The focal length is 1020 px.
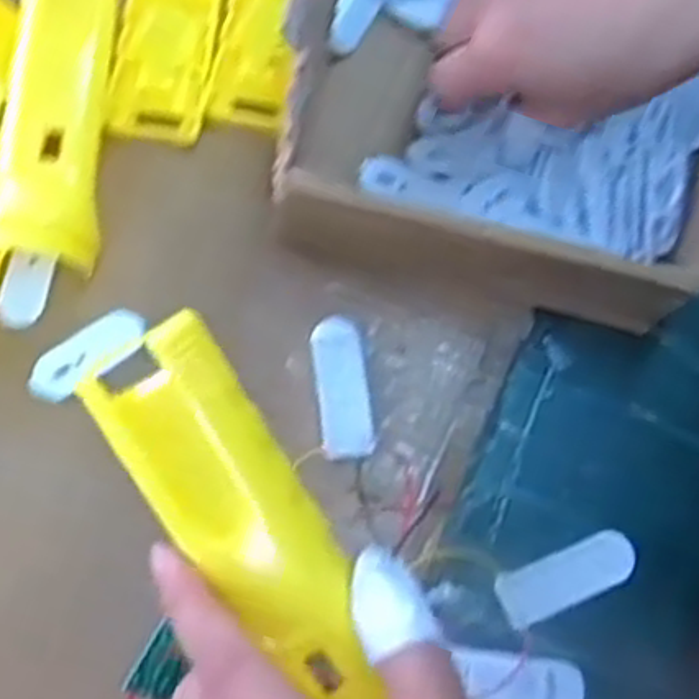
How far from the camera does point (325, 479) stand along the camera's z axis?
16.55 inches

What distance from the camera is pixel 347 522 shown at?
41.6cm

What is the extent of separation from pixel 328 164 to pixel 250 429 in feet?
1.45

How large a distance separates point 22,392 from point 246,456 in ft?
0.54

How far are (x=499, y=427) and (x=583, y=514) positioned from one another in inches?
1.93

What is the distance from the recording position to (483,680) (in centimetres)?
40.3

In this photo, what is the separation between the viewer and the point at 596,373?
443mm

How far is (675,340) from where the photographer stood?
0.45 metres

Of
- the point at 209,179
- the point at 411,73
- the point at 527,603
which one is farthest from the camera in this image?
the point at 411,73

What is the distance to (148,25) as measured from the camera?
0.45 meters

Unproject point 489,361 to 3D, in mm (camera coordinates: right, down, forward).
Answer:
(60, 5, 434)

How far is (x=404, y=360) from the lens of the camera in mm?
436

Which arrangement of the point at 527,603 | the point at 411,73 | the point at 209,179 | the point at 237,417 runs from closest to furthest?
the point at 237,417 → the point at 527,603 → the point at 209,179 → the point at 411,73

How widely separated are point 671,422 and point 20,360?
10.90 inches

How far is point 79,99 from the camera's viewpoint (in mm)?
430

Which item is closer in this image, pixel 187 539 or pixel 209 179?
pixel 187 539

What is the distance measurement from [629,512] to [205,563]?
203mm

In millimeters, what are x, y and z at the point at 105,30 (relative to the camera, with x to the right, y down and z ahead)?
(-108, -142, 445)

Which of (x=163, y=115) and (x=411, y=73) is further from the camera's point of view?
(x=411, y=73)

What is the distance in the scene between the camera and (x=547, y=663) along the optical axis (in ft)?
1.33

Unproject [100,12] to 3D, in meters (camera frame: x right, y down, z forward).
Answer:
(-0.111, -0.150, 0.446)

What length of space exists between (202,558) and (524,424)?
0.606ft

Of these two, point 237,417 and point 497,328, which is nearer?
point 237,417
